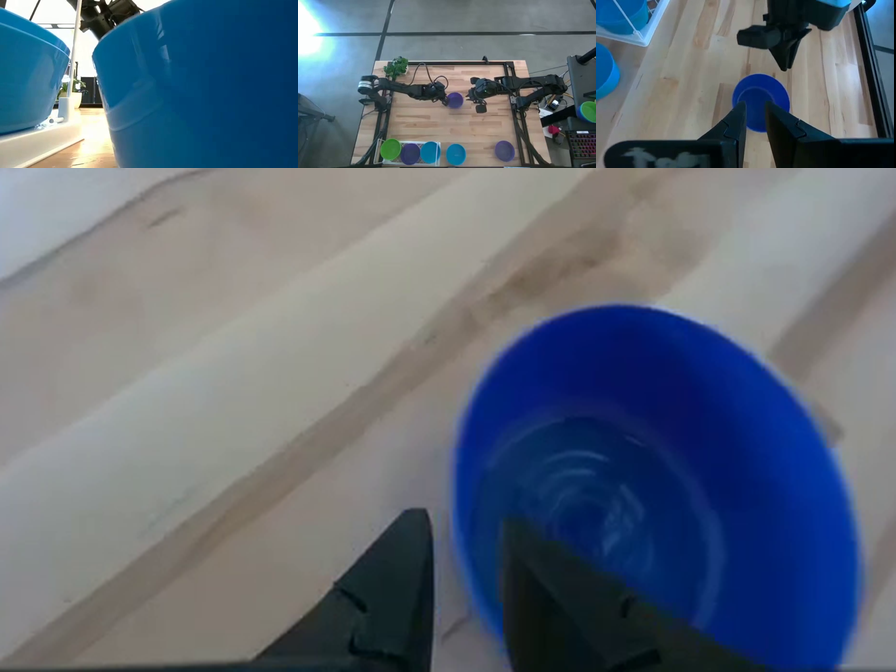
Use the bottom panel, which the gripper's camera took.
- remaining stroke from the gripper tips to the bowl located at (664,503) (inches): 3.7
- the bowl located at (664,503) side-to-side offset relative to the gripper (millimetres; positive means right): +73
